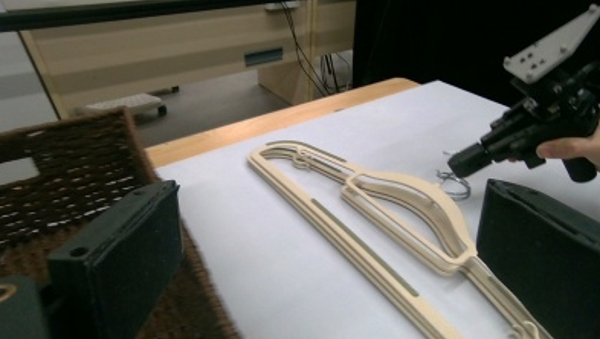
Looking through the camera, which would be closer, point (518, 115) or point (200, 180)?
point (518, 115)

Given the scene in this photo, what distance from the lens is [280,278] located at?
30.8 centimetres

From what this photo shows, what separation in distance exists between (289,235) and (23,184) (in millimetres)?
264

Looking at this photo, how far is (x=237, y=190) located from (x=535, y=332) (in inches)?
12.74

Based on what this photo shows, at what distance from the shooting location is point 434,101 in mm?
639

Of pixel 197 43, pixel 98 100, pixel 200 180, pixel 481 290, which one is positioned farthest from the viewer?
pixel 197 43

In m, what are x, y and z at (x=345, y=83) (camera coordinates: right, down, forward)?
(0.274, -0.518, 2.004)

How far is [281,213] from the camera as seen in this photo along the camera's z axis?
1.253ft

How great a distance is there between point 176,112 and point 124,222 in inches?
79.65

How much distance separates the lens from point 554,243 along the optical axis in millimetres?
71

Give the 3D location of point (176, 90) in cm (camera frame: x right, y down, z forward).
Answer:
(-81.8, -51.9, 217.8)

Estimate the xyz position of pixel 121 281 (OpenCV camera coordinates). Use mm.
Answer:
(-36, 23, 66)

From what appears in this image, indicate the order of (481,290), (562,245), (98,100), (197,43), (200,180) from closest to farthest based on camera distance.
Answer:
1. (562,245)
2. (481,290)
3. (200,180)
4. (98,100)
5. (197,43)

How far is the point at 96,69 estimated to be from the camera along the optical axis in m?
1.258

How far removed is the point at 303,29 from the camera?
165.6 cm

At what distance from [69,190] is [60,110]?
3.832 feet

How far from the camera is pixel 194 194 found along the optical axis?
0.408 meters

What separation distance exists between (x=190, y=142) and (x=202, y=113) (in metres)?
1.470

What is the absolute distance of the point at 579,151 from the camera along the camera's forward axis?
319 mm

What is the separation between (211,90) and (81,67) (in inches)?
39.57

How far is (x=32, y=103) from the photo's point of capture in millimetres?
1145

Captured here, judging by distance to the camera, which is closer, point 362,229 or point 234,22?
point 362,229
